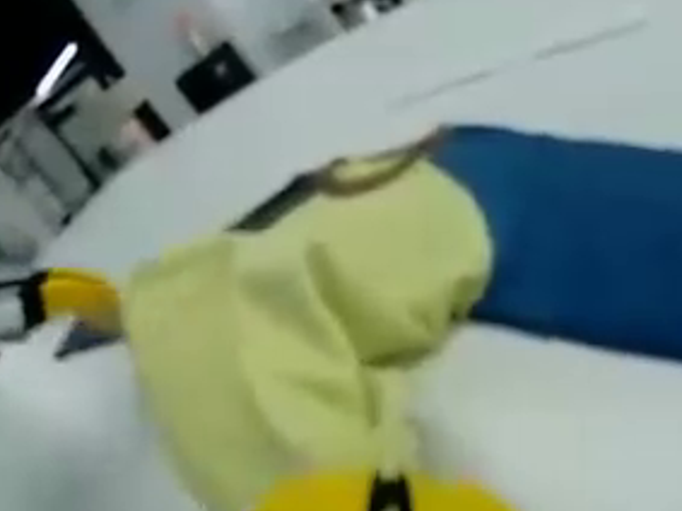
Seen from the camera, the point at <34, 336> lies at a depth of 78cm.
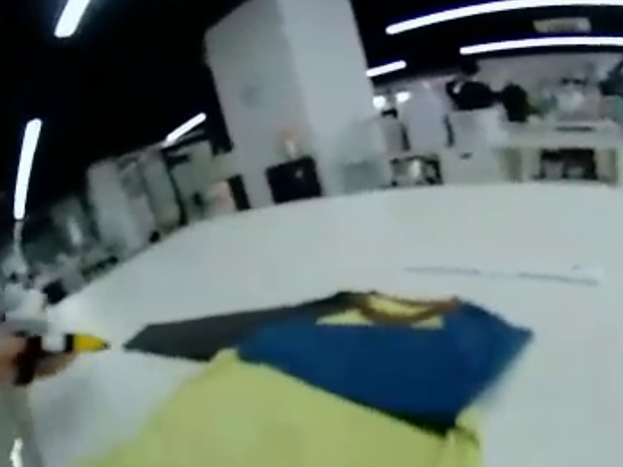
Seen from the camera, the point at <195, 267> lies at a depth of 102cm.
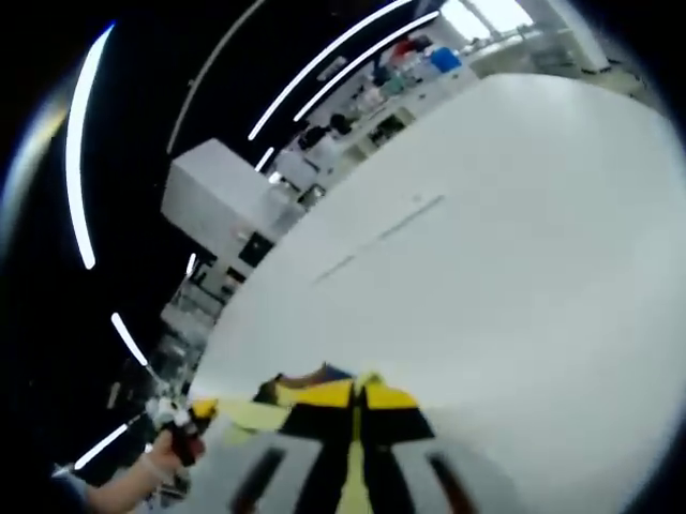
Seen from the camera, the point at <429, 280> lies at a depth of 21cm.
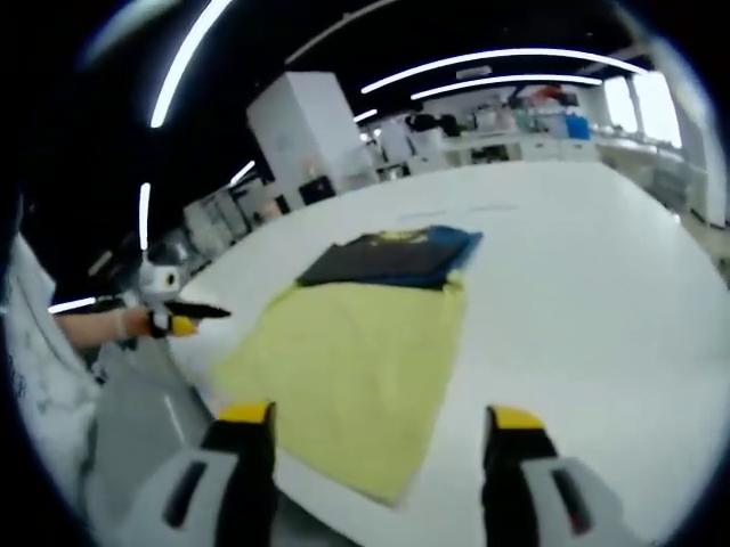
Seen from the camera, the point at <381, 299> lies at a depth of 32cm.
